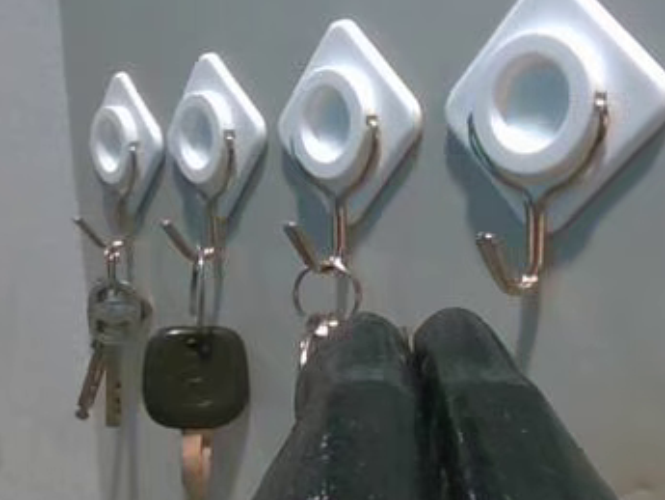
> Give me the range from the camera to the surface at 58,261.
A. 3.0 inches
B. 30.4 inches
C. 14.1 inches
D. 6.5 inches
C
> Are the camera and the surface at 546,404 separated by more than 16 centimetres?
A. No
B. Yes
A
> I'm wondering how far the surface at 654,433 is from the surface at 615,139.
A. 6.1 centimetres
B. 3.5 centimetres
A
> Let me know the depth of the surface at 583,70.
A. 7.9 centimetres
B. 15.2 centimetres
B
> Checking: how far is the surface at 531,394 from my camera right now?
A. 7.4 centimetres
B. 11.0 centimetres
A
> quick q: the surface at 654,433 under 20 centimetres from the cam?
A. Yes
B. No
A
